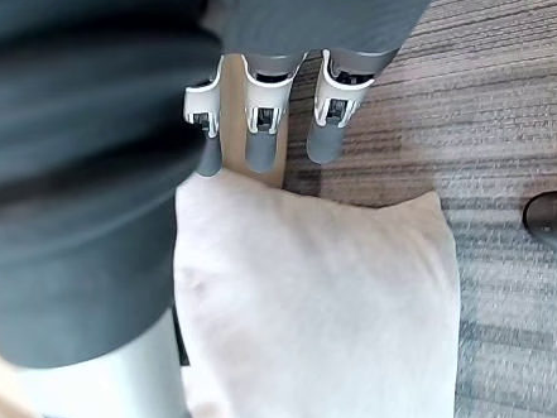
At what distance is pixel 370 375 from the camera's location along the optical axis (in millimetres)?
330

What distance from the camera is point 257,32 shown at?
0.260 ft

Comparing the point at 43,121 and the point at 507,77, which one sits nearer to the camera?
the point at 43,121

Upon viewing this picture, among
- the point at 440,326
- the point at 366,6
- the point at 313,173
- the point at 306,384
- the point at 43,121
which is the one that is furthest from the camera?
the point at 313,173

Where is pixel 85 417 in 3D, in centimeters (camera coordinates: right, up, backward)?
(-3.5, -3.8, -6.7)

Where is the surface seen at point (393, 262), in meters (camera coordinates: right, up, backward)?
(0.110, -0.051, -0.392)

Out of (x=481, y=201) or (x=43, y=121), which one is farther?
(x=481, y=201)

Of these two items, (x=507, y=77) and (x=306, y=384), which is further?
(x=507, y=77)

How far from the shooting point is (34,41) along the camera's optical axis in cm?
4.1

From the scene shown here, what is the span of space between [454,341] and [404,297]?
0.284 feet

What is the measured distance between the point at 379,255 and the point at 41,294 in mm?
354

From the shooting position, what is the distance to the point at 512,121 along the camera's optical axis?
44.6cm

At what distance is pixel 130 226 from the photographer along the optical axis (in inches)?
2.37

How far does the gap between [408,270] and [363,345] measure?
104 millimetres

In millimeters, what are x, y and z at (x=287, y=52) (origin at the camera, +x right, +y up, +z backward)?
(2, 37, -91)

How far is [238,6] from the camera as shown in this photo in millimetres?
69

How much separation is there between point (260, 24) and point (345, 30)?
0.073 ft

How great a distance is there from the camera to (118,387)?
0.221ft

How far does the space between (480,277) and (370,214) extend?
137mm

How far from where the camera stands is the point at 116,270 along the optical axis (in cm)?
6.0

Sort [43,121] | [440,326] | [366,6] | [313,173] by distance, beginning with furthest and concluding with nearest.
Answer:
[313,173] → [440,326] → [366,6] → [43,121]

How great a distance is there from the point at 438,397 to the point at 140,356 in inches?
15.98

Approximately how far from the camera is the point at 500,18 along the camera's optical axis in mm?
450
